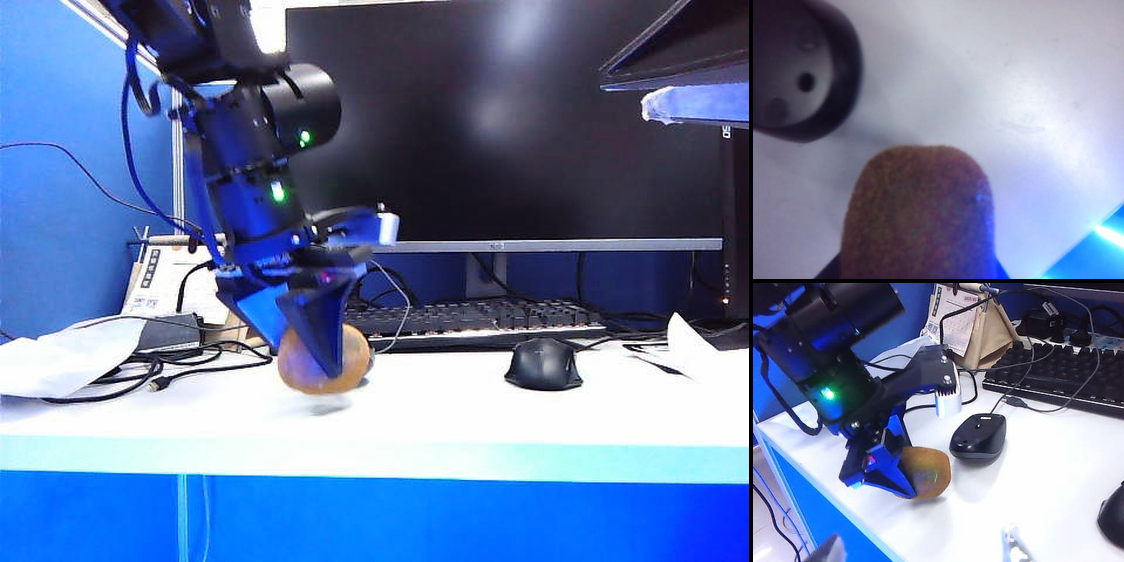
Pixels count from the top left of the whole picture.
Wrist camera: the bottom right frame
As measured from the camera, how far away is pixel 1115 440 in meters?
0.424

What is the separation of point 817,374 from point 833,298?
0.063 metres

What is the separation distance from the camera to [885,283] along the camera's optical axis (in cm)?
25.4

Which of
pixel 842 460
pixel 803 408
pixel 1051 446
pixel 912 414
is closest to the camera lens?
pixel 1051 446

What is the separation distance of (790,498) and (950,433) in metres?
0.392

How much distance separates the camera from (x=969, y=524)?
350 millimetres

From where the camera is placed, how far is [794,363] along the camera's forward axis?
0.891 ft

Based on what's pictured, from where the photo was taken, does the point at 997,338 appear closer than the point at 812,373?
No

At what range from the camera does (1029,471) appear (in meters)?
0.400

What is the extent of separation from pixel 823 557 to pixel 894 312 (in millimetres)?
220

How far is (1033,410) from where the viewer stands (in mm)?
503

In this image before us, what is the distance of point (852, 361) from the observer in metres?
0.290

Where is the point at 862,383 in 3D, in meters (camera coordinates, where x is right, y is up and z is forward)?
(-0.066, 0.034, 0.294)

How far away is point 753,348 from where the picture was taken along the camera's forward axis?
53.4 centimetres

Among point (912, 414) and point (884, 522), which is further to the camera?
point (912, 414)

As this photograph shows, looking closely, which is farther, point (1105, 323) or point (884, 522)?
point (1105, 323)

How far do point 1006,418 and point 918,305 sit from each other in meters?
0.364

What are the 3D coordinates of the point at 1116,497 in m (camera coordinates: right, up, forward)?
(0.171, -0.072, 0.320)

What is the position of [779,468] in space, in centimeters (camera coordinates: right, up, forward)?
(-29.0, -8.3, 63.9)

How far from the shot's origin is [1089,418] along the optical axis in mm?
469

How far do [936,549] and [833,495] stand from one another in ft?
0.492

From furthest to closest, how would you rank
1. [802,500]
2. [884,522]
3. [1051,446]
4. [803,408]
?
[802,500] → [803,408] → [1051,446] → [884,522]

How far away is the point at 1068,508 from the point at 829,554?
0.312m
